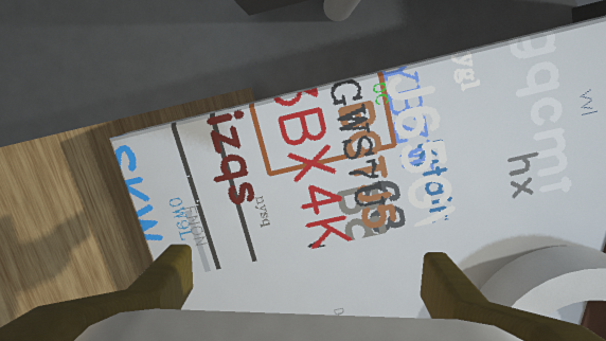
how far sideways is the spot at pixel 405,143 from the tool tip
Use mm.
56 right

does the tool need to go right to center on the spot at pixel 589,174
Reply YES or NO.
YES

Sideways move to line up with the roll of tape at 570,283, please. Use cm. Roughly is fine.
14 right

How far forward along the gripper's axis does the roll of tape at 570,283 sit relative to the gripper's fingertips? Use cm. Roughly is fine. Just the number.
7

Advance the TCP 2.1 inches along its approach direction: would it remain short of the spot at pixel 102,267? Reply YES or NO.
YES

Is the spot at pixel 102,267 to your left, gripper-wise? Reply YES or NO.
YES

